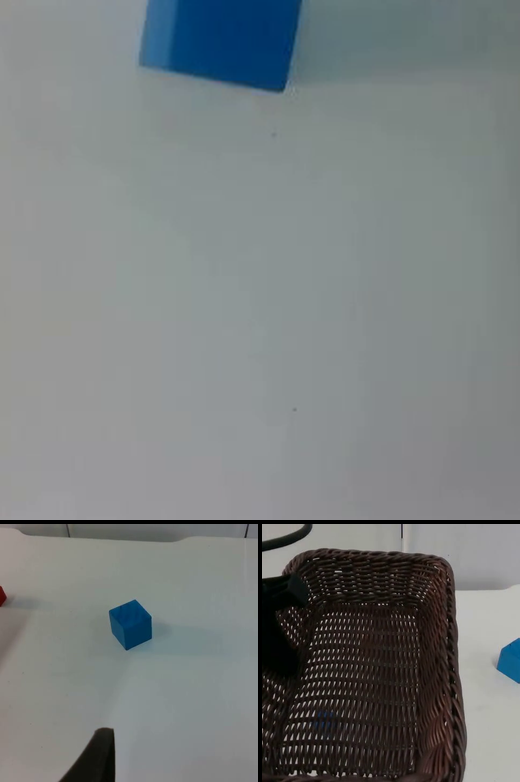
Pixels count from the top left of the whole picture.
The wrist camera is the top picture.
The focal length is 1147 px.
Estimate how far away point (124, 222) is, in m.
0.285
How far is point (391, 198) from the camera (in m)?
0.312
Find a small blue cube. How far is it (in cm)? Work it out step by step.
Location: (224, 19)
Opposite edges: (149, 1), (296, 30)
Size in the image = sqrt((296 - 149)^2 + (30 - 1)^2) = 150 px
Actual size: about 3.5 cm
Distance from the camera = focal length * actual size / size in the image = 1147 * 3.5 / 150 = 26.8 cm
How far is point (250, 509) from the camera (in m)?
0.303
